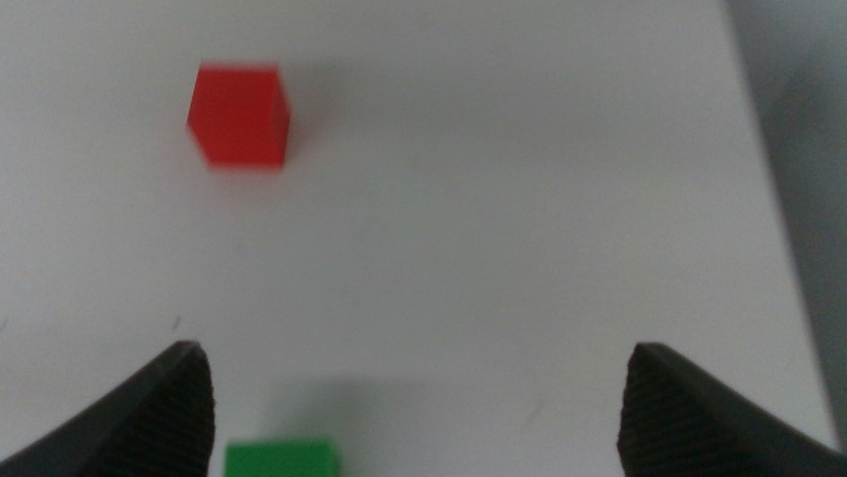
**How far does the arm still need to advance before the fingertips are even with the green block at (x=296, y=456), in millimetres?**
158 millimetres.

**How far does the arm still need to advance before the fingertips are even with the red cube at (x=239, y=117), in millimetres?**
309 millimetres.

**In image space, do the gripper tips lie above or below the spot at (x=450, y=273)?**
Below.

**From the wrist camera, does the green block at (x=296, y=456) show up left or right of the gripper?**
Left.

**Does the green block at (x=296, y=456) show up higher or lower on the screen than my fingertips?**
Lower.

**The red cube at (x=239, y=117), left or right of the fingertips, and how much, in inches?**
3.8 inches to the left.

